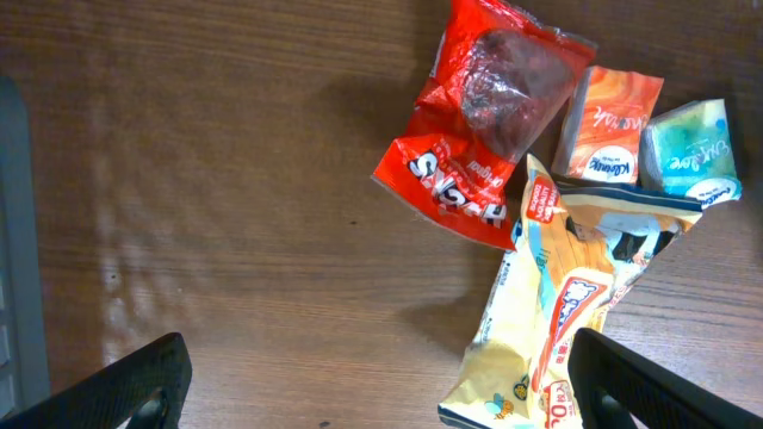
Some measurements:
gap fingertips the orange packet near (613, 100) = 9.5 in
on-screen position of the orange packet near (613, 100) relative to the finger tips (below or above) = above
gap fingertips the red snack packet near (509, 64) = 8.2 in
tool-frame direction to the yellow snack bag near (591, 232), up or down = down
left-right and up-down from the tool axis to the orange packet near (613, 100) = right by 5.9 in, then up by 1.2 in
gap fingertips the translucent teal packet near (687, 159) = 11.2 in
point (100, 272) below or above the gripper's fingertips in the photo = above
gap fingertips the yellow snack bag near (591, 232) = 7.7 in
